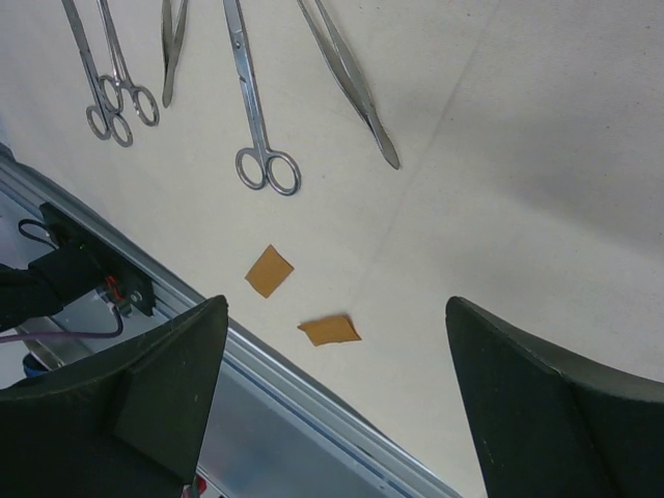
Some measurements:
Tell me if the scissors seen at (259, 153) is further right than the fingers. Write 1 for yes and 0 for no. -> 0
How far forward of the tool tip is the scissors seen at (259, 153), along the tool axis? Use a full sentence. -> The scissors seen at (259, 153) lies ahead of the gripper tips, along the gripper axis, by 13.0 cm.
